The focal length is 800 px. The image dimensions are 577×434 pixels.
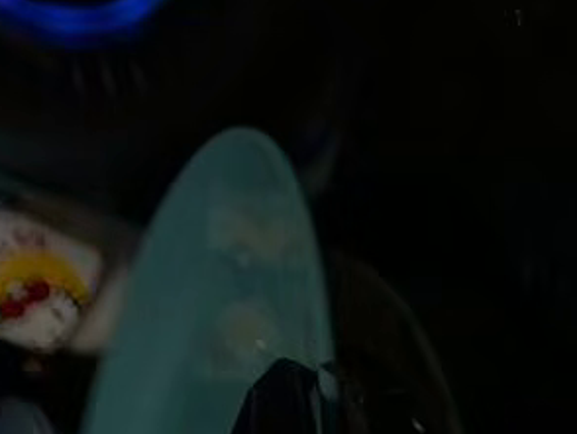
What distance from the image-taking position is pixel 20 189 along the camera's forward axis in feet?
0.961

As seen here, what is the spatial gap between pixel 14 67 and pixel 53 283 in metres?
0.151

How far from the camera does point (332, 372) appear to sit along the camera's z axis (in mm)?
93

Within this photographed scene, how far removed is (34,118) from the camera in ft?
0.834

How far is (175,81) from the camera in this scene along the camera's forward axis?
27.0cm

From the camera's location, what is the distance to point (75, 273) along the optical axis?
0.380 meters

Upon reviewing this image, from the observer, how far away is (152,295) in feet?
0.758

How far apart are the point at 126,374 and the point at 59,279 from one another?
0.507 feet

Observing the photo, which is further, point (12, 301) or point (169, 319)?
point (12, 301)

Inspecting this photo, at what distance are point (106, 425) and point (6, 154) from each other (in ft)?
0.312

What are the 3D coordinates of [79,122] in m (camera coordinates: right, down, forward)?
(-0.068, -0.031, 0.260)

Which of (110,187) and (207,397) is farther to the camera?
(110,187)

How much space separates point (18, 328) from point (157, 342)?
0.187 meters

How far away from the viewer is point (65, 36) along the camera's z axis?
25.8cm

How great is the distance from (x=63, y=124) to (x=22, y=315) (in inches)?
6.25

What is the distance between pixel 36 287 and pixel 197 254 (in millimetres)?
198

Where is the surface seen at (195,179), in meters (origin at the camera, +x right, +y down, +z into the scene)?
(-0.024, -0.010, 0.206)

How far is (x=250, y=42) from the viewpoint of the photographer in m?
0.286

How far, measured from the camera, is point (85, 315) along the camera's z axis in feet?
1.291

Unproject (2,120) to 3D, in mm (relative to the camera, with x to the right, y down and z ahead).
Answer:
(-90, -30, 251)
